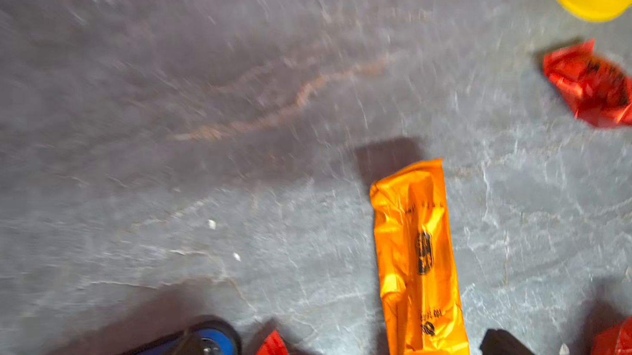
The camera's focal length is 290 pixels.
Prompt: In the horizontal range covered by the orange packet at pixel <418, 275> and the red packet at pixel <605, 98>, is the orange packet at pixel <418, 275> at the left or right end?
1) left
2) right
Response: 1

Prompt: If you pull the orange packet at pixel <418, 275> toward the centre of the photo, on which side of it are you, right or left?
1) right
2) left
Response: 2

